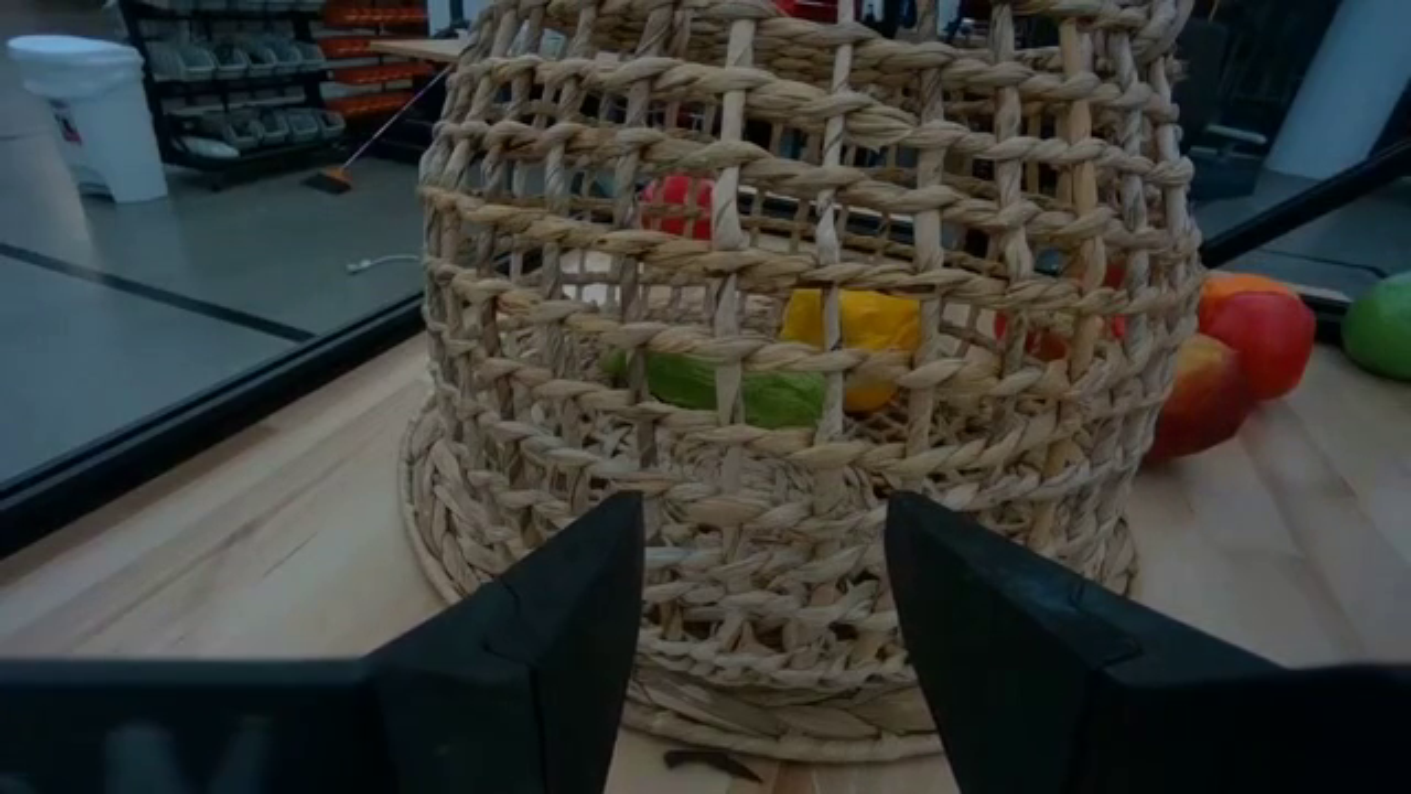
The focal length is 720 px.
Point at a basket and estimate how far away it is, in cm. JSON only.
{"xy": [953, 177], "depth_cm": 19.9}
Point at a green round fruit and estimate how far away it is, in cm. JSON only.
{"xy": [1379, 316], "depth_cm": 56.5}
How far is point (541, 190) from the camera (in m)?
0.22
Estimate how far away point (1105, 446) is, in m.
0.23
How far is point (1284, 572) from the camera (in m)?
0.35
